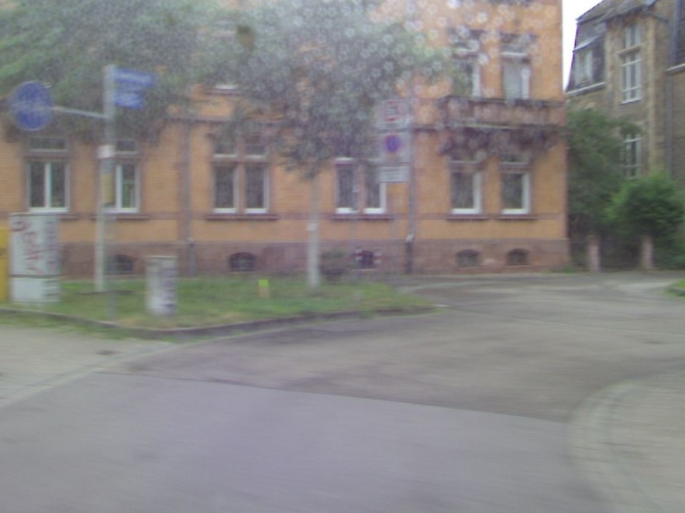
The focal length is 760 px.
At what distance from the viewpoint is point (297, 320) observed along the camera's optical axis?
1196 centimetres

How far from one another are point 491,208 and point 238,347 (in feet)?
58.9

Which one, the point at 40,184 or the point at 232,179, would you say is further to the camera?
the point at 232,179

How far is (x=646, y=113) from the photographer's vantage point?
115ft

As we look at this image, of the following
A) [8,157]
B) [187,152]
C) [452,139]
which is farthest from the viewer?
[452,139]

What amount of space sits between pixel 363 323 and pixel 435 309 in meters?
2.30

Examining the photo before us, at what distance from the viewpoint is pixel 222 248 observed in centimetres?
2323

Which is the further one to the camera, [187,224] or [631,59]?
[631,59]

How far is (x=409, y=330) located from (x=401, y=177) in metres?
3.57

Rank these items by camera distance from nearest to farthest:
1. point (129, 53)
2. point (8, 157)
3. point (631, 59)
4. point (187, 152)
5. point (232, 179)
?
point (129, 53) → point (8, 157) → point (187, 152) → point (232, 179) → point (631, 59)

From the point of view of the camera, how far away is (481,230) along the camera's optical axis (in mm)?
26143

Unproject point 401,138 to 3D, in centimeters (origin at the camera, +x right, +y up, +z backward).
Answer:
(111, 213, -1419)

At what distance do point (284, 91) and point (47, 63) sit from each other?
13.6 feet

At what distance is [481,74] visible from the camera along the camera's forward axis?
26055mm

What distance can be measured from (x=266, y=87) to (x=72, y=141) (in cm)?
944

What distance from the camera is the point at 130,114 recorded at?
13761 millimetres

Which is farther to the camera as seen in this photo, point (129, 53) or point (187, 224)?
point (187, 224)

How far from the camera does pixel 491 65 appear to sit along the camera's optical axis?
2610cm

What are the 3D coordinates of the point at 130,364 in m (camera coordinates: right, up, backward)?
(-2.36, -1.16, -8.50)

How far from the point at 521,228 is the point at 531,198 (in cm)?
112

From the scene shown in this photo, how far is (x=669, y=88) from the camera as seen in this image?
3471 centimetres

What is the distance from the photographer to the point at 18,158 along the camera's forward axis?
69.4 feet

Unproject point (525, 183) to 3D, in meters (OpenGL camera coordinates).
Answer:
(6.50, 2.49, -26.99)
